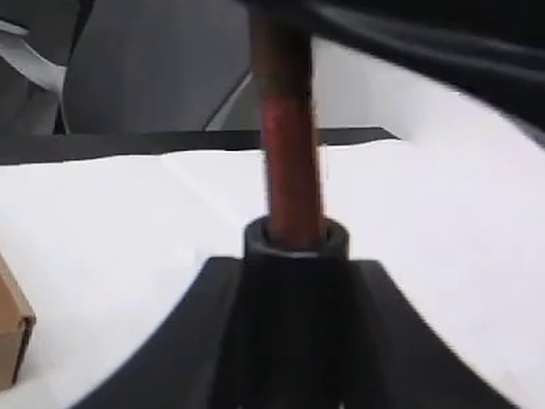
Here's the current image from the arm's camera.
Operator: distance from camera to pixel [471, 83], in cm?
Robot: 8.1cm.
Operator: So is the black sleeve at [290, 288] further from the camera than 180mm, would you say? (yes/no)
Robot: No.
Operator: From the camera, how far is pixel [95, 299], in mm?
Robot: 425mm.
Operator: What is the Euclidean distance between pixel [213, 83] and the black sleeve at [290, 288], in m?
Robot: 0.859m.
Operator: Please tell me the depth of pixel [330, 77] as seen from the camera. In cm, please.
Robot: 97.8cm.
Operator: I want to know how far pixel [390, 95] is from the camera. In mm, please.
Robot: 912mm.
